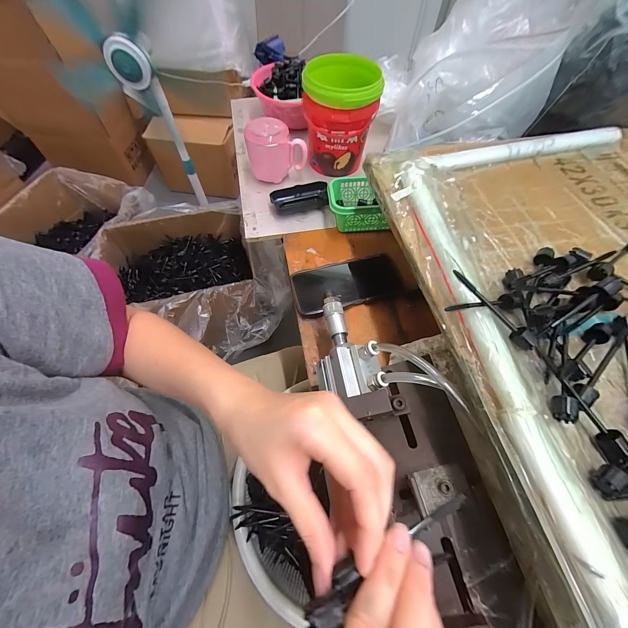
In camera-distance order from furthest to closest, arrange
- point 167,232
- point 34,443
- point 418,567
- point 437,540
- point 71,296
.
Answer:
point 167,232 > point 437,540 > point 71,296 > point 34,443 > point 418,567

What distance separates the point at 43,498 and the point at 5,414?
55 millimetres

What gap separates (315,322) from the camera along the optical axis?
1.313 feet

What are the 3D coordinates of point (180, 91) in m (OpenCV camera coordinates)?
(-0.433, -0.722, 0.885)

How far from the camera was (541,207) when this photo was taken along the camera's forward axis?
319 mm

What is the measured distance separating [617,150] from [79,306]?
67.0 centimetres

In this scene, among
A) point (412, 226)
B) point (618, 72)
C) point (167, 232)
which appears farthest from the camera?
point (167, 232)

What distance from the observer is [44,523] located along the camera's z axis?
15.7 cm

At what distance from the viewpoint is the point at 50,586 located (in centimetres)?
14.9

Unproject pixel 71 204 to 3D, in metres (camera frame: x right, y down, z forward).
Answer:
(-0.957, -0.430, 1.078)

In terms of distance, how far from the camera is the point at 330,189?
0.474 m

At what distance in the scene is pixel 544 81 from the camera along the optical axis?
36.9 centimetres

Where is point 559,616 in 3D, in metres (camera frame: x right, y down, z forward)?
(0.148, 0.182, 0.164)

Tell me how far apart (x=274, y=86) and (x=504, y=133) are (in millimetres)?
466

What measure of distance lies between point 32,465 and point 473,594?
0.334m

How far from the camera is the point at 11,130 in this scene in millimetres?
1540

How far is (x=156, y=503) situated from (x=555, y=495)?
0.288m

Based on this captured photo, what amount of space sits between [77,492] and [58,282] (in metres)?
0.155

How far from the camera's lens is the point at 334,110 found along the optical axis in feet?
1.452

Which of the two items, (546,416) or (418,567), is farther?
(546,416)

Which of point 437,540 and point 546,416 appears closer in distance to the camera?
point 546,416

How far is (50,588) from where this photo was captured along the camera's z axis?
148 mm
